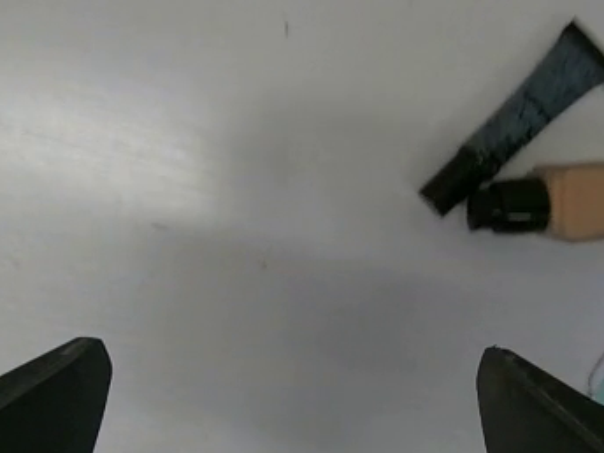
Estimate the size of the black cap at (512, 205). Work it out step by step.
Actual size ≈ 3.2 cm
Opposite edges: (467, 205), (550, 205)
Apparent size = 550 - 467 = 83 px
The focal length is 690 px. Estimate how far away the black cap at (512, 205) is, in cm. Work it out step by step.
Depth = focal length × actual size / apparent size = 690 × 3.2 / 83 = 26.6 cm
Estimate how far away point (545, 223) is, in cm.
27.8
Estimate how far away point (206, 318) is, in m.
0.293
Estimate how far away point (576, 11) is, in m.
0.289
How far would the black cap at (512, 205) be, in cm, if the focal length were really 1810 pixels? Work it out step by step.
Depth = focal length × actual size / apparent size = 1810 × 3.2 / 83 = 69.8 cm
